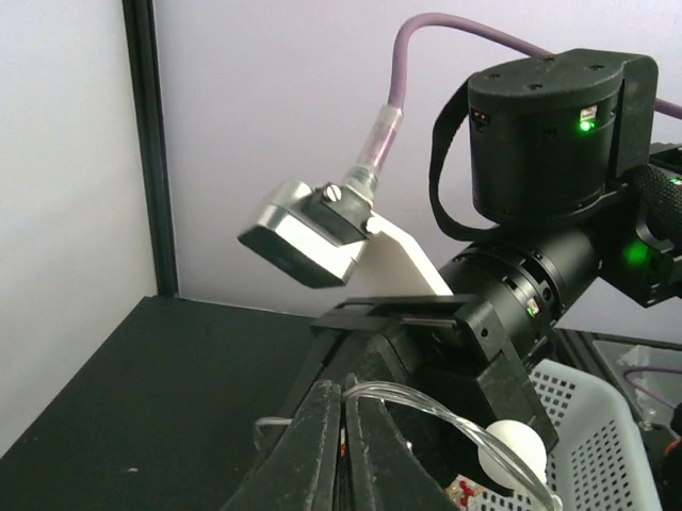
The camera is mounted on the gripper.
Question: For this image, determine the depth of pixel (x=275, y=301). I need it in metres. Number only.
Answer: 0.80

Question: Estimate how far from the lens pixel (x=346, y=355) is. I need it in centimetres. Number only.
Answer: 16

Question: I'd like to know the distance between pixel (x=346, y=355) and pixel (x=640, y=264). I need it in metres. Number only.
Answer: 0.15

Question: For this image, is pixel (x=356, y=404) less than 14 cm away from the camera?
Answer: yes

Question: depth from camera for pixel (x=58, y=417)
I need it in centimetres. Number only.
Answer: 50

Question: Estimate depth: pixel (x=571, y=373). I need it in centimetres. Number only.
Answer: 51

